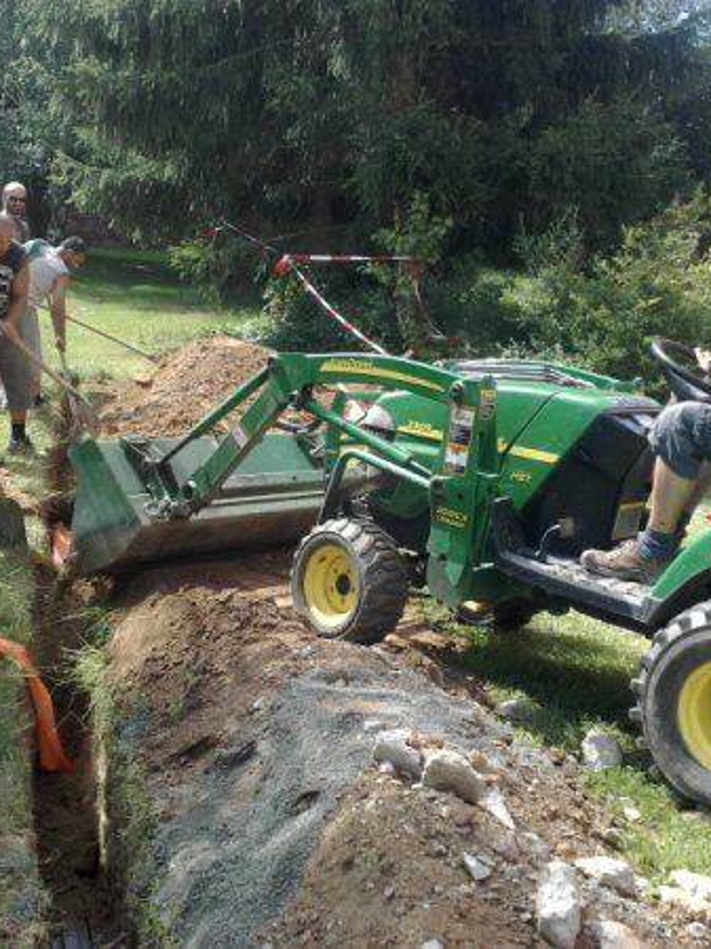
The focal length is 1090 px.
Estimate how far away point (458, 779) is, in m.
3.420
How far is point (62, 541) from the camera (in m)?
7.361
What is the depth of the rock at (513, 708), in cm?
494.9
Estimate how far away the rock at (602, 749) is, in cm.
445.3
